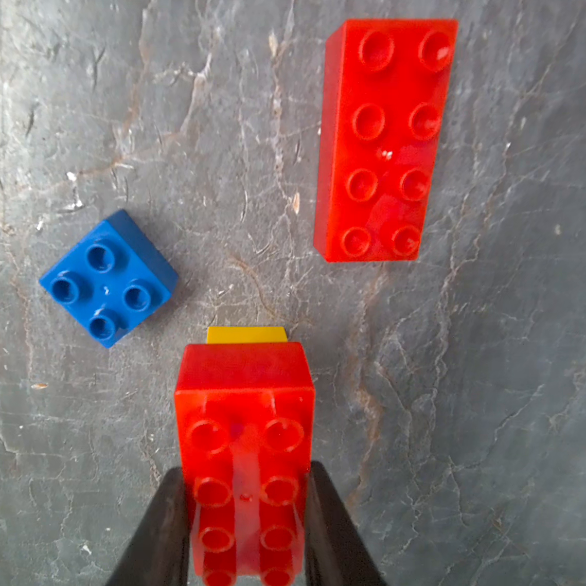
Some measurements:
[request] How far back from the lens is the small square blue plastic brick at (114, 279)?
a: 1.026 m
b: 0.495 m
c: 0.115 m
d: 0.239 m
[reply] c
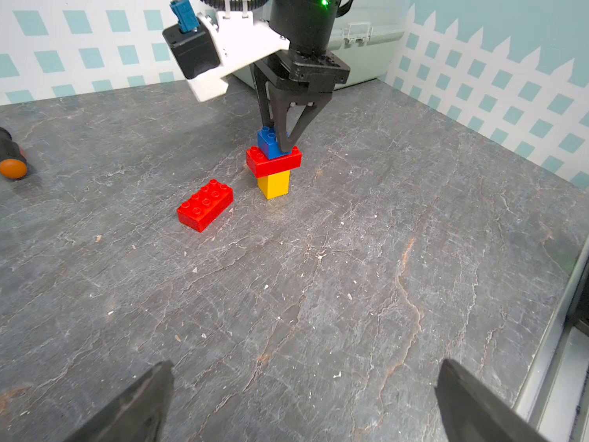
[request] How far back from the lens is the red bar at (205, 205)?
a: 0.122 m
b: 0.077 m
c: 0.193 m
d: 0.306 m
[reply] d
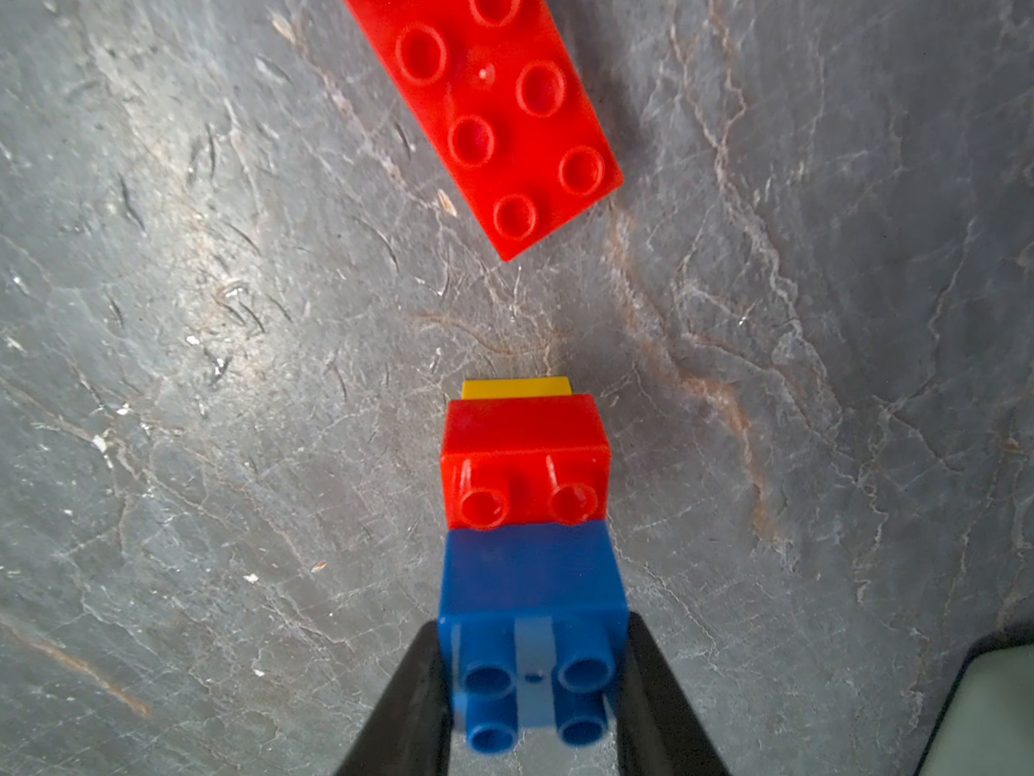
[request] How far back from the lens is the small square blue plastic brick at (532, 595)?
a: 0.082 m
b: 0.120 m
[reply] a
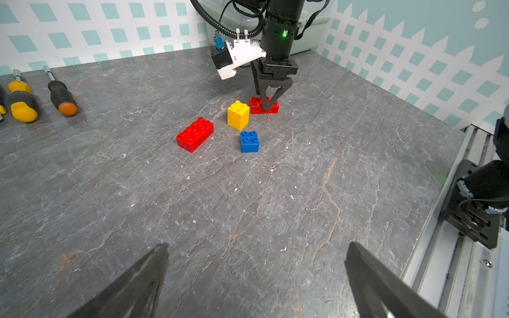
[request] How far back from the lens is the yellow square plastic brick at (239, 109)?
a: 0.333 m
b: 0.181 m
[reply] a
